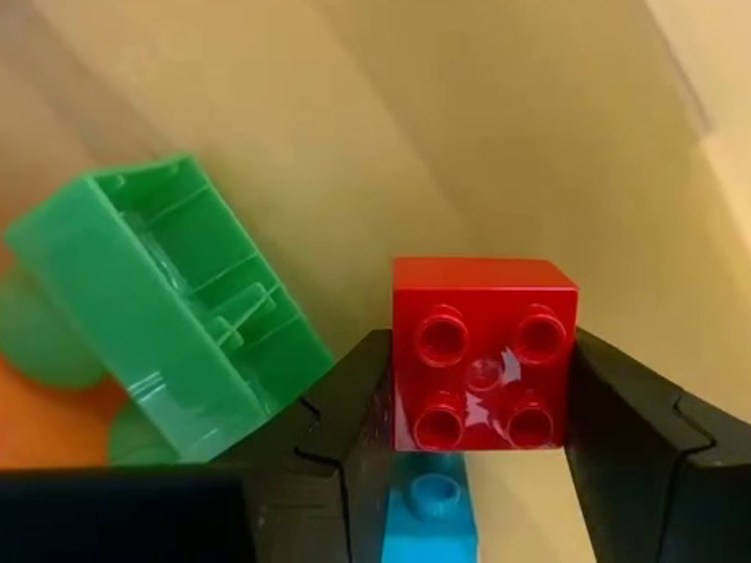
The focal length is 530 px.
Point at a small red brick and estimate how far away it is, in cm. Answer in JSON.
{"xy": [484, 356], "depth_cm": 9.2}
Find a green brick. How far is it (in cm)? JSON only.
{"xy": [163, 305], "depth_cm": 8.4}
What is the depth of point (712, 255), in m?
0.123
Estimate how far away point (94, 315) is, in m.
0.083
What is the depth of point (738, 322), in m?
0.127
